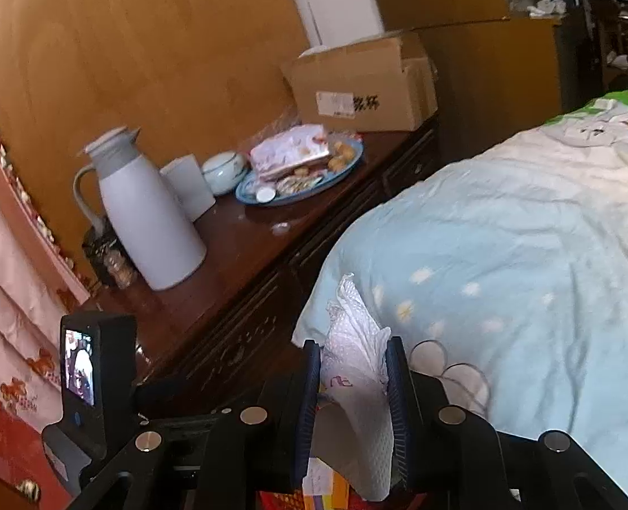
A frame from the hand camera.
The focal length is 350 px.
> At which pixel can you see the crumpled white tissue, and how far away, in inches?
(x=356, y=386), 4 inches
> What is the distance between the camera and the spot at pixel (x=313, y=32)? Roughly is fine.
43 inches
